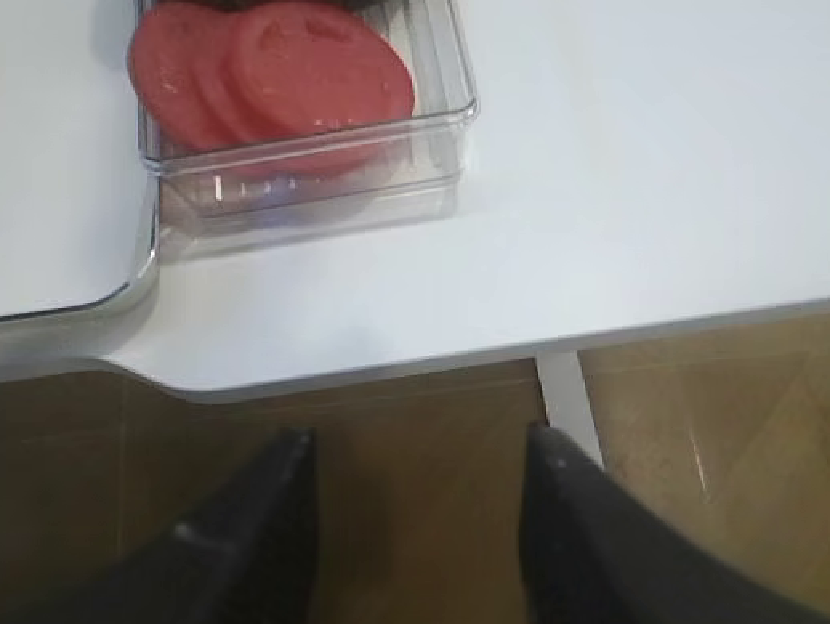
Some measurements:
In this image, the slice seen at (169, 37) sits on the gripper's left.
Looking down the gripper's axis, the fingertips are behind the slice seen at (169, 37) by 0.24 m.
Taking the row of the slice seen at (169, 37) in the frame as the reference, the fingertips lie below it.
